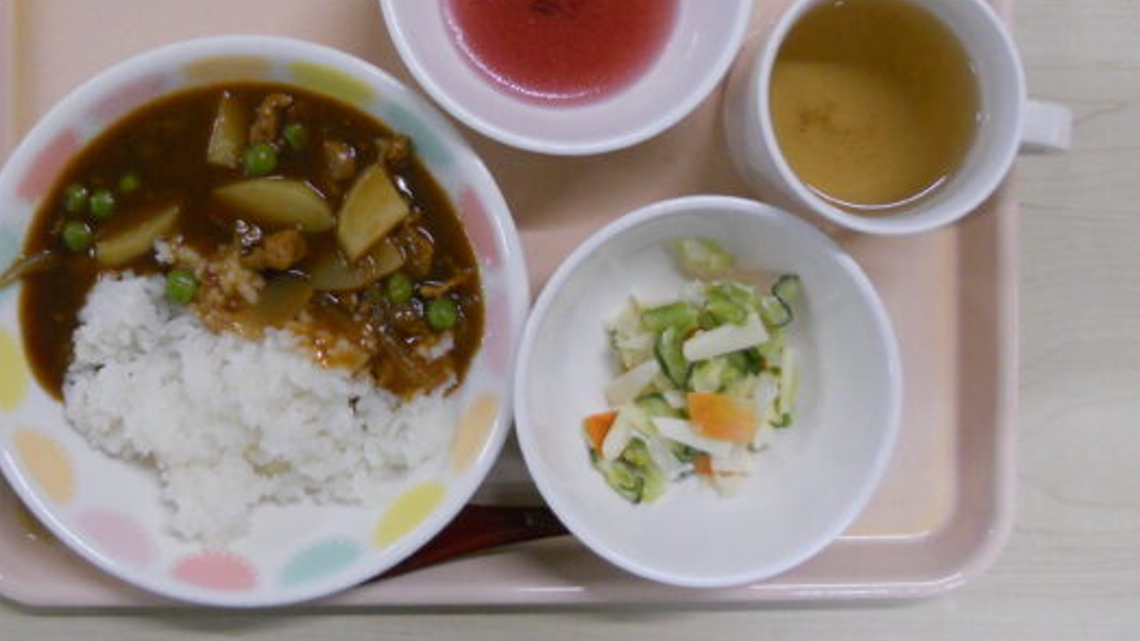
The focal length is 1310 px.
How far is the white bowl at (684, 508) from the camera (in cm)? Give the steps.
Endpoints: (706, 195), (708, 590)
Actual size ≈ 13.0 cm
Size in the image = √((708 - 706)² + (590 - 195)²) = 395 px
Depth = focal length · actual size / size in the image = 1310 · 13.0 / 395 = 43.1 cm
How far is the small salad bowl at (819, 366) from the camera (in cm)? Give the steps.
Endpoints: (706, 195), (709, 590)
Actual size ≈ 13.0 cm
Size in the image = √((709 - 706)² + (590 - 195)²) = 395 px
Depth = focal length · actual size / size in the image = 1310 · 13.0 / 395 = 43.1 cm
